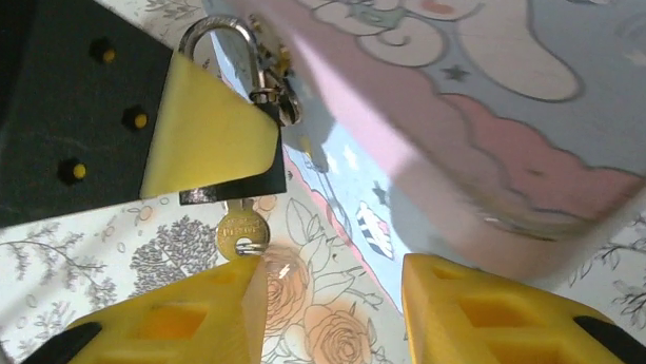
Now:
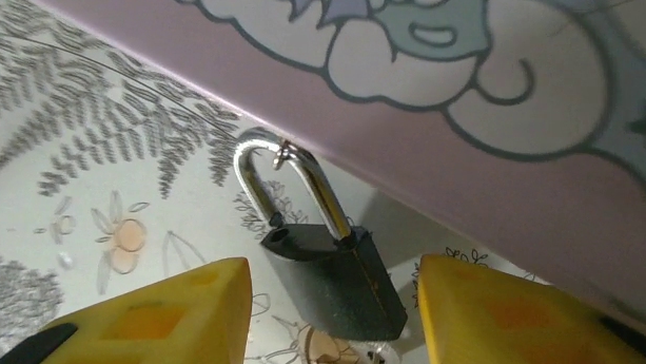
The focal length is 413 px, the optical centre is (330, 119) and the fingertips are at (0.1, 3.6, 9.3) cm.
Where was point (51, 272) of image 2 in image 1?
[216, 225]
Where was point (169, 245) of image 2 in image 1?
[289, 205]
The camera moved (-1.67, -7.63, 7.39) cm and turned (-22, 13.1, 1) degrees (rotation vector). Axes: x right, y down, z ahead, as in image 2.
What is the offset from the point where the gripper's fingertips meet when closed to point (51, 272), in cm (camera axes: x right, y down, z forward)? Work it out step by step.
Same point in image 1: (216, 225)
Lens distortion: small
Corrected for the turn = (216, 225) rotated by (22, -13.1, -1) degrees = (110, 68)
Parallax in y = 68 - 272 = -204 px
Pixels from centre = 68 - 119 = -51 px
Depth = (focal length * move down - pixels from centre * move ahead) / parallax = (413 * (-7.63) - (-51) * 7.39) / (-204) = (-3151.19 - (-376.89)) / (-204) = -2774.3 / (-204) = 13.6 cm
Right of the camera ~ -9.4 cm
Down from the camera ~ 5.1 cm
From the fingertips = (right, down, depth) - fingertips = (-9.4, 5.1, 13.6) - (0.1, 3.6, 9.3) = (-9.5, 1.5, 4.3) cm
Between the fingers? no
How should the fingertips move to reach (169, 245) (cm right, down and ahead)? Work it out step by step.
Same point in image 1: (289, 205)
Lens distortion: small
Corrected for the turn = (289, 205) rotated by (22, -13.1, -1) degrees = (189, 46)
Parallax in y = 46 - 245 = -199 px
Pixels from centre = 46 - 119 = -73 px
Depth = (focal length * move down - pixels from centre * move ahead) / parallax = (413 * (-7.63) - (-73) * 7.39) / (-199) = (-3151.19 - (-539.47)) / (-199) = -2611.72 / (-199) = 13.1 cm
Right of the camera = (x - centre x) * depth / focal length = (169 - 330) * 13.1 / 413 = -5.1 cm
Down from the camera = (y - centre y) * depth / focal length = (245 - 119) * 13.1 / 413 = 4.0 cm
From the fingertips = (right, down, depth) - fingertips = (-5.1, 4.0, 13.1) - (0.1, 3.6, 9.3) = (-5.2, 0.4, 3.8) cm
Between the fingers? no
